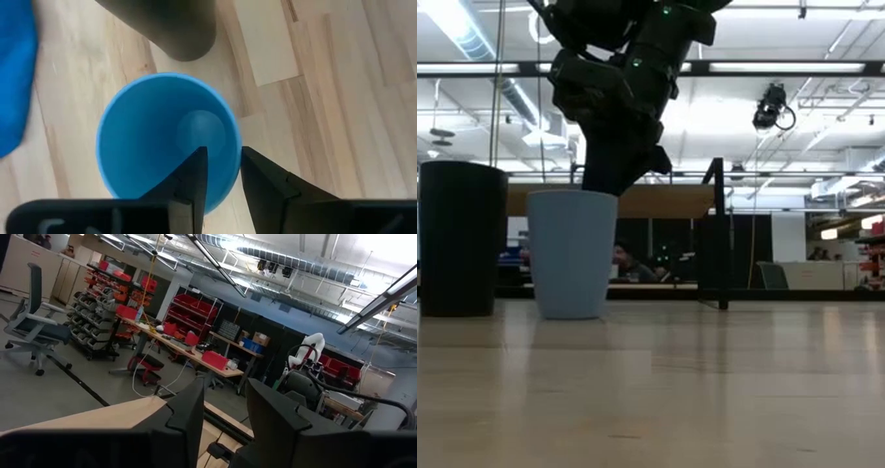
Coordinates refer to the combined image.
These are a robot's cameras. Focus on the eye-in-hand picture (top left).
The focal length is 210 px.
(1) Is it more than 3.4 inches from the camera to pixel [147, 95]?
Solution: Yes
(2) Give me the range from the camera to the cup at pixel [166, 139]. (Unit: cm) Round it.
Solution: About 18 centimetres from the camera.
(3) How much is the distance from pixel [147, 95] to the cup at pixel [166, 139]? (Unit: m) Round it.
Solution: Close to 0.07 metres.
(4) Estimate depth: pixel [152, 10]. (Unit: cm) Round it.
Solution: 11 centimetres, roughly.
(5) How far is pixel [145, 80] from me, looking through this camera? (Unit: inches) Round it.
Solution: About 4 inches.
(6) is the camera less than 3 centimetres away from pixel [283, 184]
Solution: No
